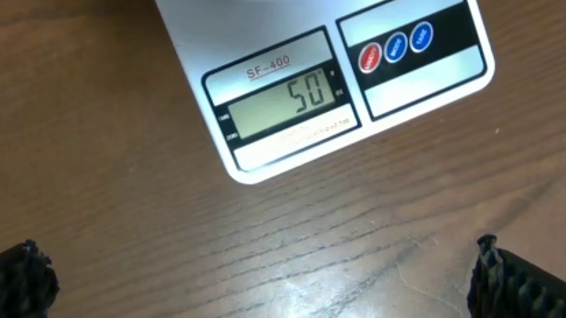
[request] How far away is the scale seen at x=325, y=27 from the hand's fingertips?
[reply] It's 152 mm.
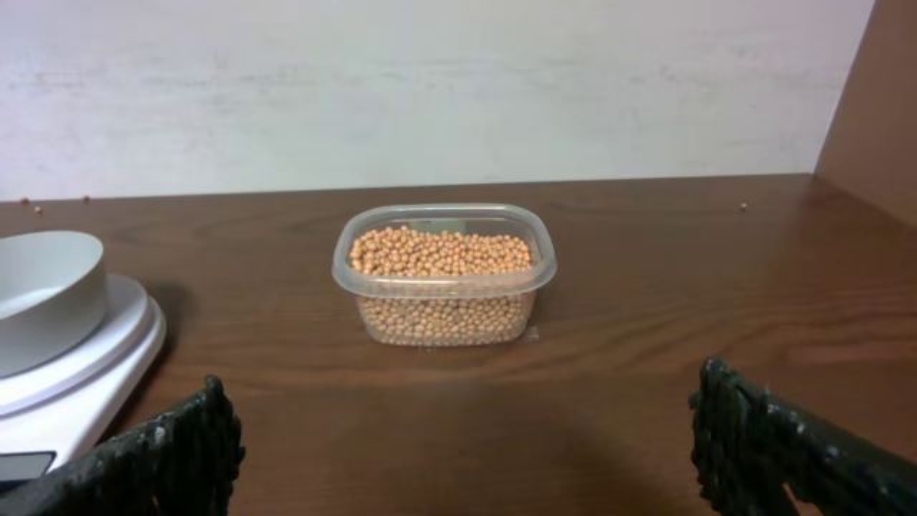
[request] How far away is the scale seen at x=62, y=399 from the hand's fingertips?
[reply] It's 311 mm.
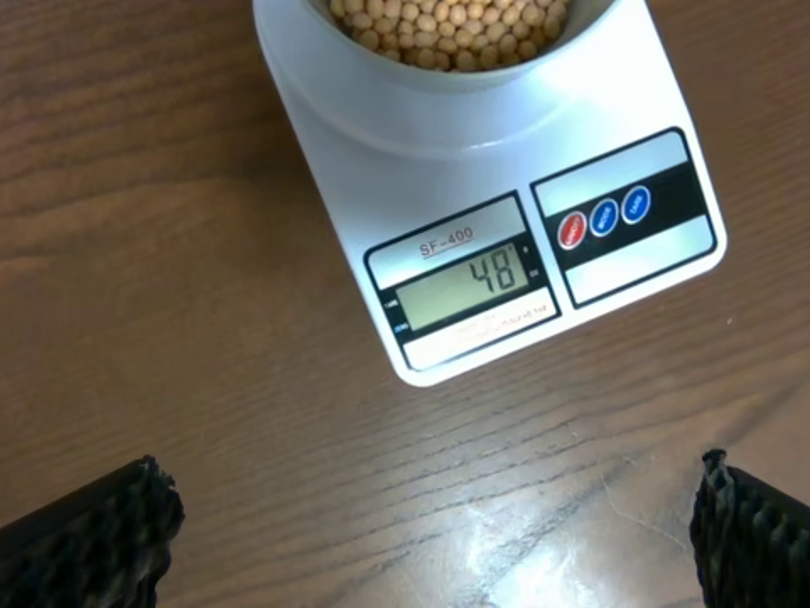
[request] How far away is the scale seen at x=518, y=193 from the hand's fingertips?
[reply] It's 153 mm.
